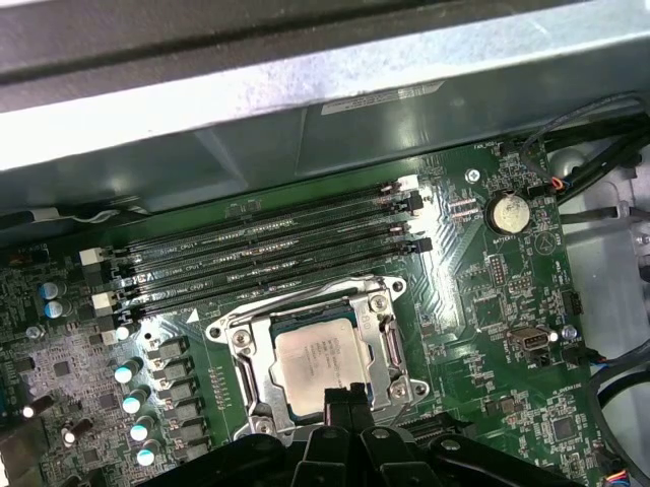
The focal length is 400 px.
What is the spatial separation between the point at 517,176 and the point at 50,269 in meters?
0.239

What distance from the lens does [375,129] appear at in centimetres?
13.1

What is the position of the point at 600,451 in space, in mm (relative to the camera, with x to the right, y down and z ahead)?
(154, 114, 221)

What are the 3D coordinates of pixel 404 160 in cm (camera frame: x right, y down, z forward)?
(4.2, -4.4, 20.5)

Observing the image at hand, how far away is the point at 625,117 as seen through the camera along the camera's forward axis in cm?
23.1

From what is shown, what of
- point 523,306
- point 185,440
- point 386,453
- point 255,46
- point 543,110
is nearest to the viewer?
point 255,46

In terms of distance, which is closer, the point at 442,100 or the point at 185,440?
the point at 442,100

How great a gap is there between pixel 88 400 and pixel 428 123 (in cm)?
19.8

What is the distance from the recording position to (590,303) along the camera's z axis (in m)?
0.234

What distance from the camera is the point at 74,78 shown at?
4.9 centimetres

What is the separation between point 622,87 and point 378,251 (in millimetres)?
121

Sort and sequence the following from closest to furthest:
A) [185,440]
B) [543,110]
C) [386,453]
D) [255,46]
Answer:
[255,46] → [386,453] → [543,110] → [185,440]

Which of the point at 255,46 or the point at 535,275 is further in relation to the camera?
the point at 535,275

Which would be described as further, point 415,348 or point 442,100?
point 415,348

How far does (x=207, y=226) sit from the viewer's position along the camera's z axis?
19.5cm

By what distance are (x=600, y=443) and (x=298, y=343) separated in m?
0.180

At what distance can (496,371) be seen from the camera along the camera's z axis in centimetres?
21.4

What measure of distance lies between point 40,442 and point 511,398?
23.7cm

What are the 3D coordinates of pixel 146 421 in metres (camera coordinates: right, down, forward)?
(-0.085, 0.084, 0.194)

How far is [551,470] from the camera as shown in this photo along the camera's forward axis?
0.716 ft

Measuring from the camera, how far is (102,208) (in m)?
0.168

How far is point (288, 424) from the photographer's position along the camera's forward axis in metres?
0.197

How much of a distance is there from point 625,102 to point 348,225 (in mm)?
153
